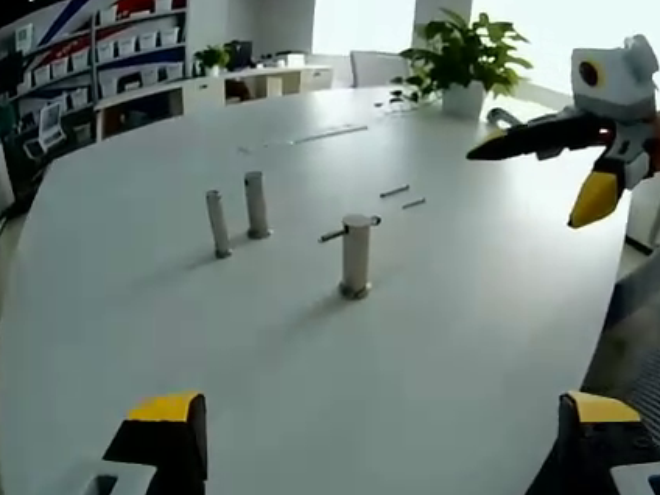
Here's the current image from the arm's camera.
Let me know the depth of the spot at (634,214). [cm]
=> 161.9 centimetres.
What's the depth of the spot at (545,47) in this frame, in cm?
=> Approximately 178.6 centimetres.
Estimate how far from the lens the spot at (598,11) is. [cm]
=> The spot at (598,11) sits about 130.2 centimetres away.
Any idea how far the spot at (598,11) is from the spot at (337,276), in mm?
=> Around 2752 millimetres.
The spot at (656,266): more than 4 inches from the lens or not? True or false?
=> true
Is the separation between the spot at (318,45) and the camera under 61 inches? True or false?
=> false
